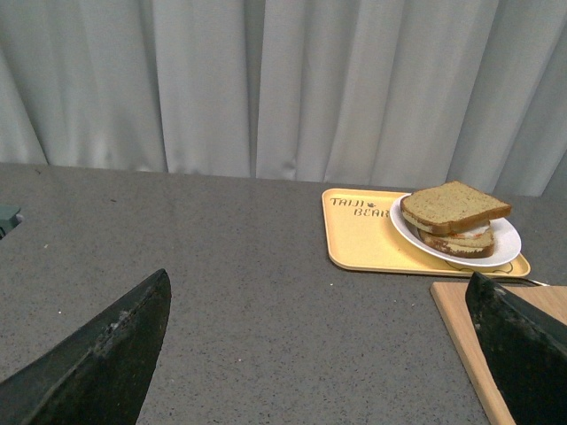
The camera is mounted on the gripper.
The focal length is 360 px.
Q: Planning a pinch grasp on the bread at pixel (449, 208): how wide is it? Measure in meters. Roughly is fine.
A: 0.15 m
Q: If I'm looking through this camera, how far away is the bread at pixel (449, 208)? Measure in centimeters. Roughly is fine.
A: 55 cm
